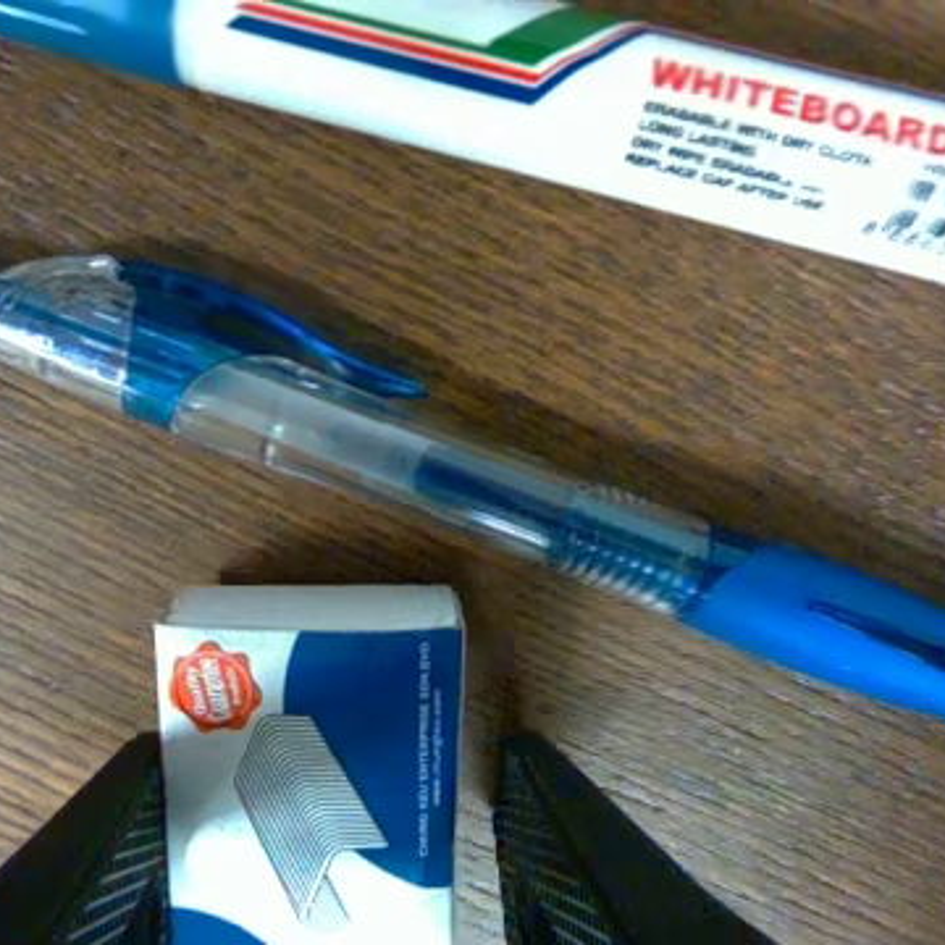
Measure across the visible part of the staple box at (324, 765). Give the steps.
True span: about 2.9 cm
Opposite edges: (164, 765), (458, 765)
Apparent span = 458 - 164 = 294 px
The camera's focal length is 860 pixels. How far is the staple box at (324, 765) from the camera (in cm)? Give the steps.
Distance from the camera = focal length * true span / apparent span = 860 * 2.9 / 294 = 8.5 cm
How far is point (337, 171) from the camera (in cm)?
9.2
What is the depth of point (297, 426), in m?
0.088
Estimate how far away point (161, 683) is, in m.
0.083
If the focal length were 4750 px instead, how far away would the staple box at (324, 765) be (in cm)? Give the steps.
Distance from the camera = focal length * true span / apparent span = 4750 * 2.9 / 294 = 46.9 cm
